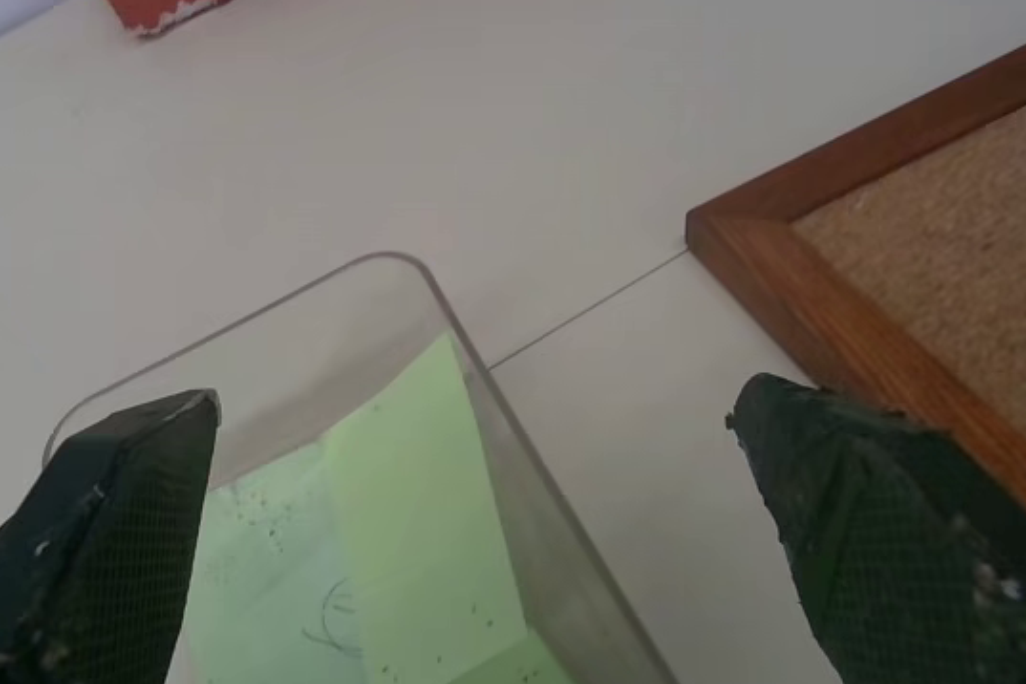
Prompt: Determine the physical width of the pale green note at (x=440, y=608).
Response: Best guess: 4.3 centimeters.

Prompt: The pale green note at (x=440, y=608) is how far from the camera?
Response: Roughly 18.9 centimeters from the viewpoint.

